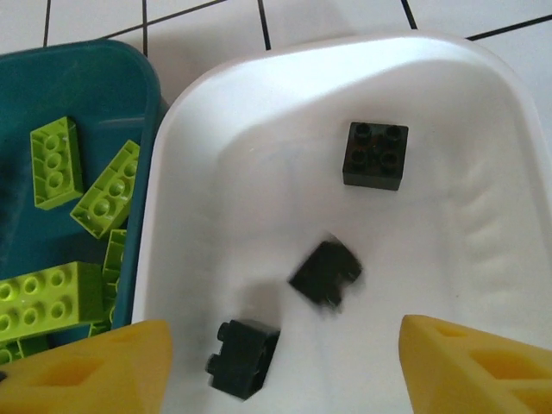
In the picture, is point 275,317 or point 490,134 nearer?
point 490,134

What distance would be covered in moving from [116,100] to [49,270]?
0.12 meters

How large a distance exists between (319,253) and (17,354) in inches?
7.21

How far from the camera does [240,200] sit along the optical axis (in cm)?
21.4

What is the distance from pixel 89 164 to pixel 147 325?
0.678ft

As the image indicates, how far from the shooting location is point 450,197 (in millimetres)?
186

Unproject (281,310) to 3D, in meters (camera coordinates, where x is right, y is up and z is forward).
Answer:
(0.003, -0.056, 0.190)

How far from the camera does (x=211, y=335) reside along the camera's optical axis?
0.19m

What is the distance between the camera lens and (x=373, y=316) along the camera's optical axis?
179mm

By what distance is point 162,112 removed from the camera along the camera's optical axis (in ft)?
0.58

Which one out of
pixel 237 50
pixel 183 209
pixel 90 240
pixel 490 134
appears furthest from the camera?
pixel 237 50

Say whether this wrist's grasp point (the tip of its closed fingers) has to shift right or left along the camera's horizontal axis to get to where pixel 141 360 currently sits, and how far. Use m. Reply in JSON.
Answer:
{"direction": "left", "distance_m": 0.032}

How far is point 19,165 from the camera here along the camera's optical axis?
254 millimetres

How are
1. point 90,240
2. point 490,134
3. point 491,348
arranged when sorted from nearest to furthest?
point 491,348 → point 490,134 → point 90,240

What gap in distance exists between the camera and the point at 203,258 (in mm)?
193

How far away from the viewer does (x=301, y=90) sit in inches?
7.26

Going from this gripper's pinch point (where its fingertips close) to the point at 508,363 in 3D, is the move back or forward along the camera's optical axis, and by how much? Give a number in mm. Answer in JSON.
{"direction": "back", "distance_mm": 23}

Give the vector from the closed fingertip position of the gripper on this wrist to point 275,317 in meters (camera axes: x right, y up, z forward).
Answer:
(-0.002, -0.025, 0.097)

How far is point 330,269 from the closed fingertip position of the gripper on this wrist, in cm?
9.5

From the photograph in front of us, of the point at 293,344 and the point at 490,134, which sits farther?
the point at 293,344

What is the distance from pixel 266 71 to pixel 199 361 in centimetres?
15.4

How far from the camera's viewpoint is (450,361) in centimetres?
6.6

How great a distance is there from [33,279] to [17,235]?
0.09m

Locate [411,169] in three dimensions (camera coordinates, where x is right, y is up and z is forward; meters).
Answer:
(0.079, 0.024, 0.197)

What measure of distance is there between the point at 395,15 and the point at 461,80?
0.11 m

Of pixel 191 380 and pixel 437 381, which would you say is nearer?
pixel 437 381

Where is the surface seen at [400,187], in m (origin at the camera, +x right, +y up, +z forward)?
(0.072, 0.013, 0.196)
